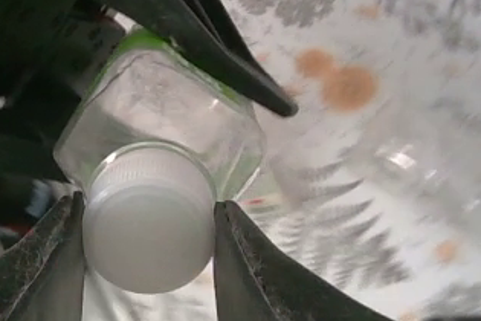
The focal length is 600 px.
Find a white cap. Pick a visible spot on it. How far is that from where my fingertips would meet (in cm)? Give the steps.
Where the fingertips would meet: pixel (151, 209), depth ≈ 14.9 cm
White cap: pixel (148, 220), depth ≈ 13.8 cm
Forward = object depth - fingertip depth = 13.8 - 14.9 = -1.1 cm
Right of the fingertips ≈ -0.1 cm
Down from the fingertips ≈ 0.1 cm
Straight-line distance = √(forward² + right² + down²) = √((-1.1)² + (-0.1)² + 0.1²) = 1.1 cm
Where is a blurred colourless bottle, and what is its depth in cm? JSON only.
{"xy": [463, 182], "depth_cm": 43.1}
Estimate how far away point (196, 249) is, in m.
0.141
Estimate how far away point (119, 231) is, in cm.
13.8
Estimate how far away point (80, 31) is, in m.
0.243
